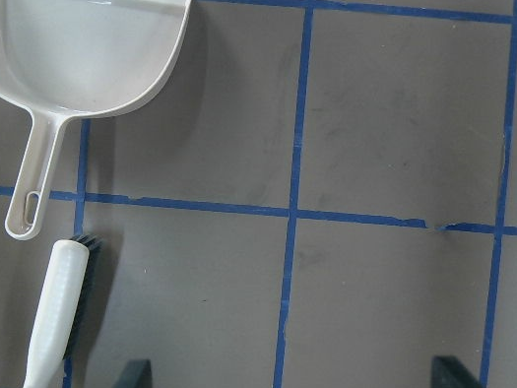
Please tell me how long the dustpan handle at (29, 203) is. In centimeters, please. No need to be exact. 13 cm
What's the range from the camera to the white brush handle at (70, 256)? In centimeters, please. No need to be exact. 47 cm
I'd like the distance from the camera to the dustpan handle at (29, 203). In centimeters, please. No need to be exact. 46 cm
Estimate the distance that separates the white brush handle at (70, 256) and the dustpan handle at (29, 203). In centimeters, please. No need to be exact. 7 cm
